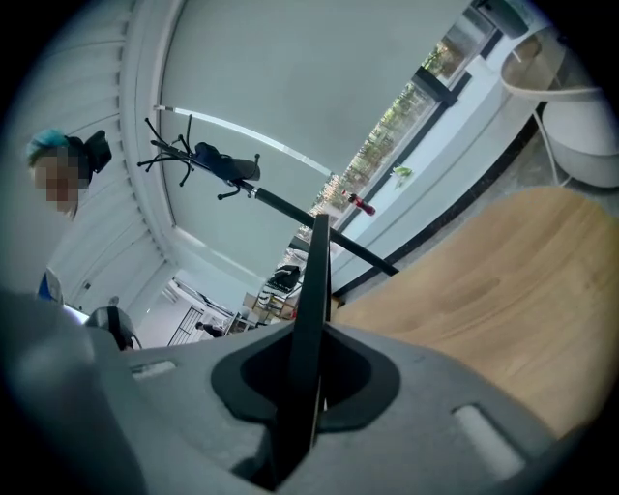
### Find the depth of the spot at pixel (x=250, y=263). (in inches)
about 70.9 inches

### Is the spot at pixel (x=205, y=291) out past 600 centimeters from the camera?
no

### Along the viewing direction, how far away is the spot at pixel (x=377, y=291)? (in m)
about 0.393 meters

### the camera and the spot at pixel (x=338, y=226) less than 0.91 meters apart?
no

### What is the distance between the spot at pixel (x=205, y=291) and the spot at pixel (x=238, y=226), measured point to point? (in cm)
about 227.1 centimeters

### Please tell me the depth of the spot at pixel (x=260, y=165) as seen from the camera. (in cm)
about 92.5 centimeters

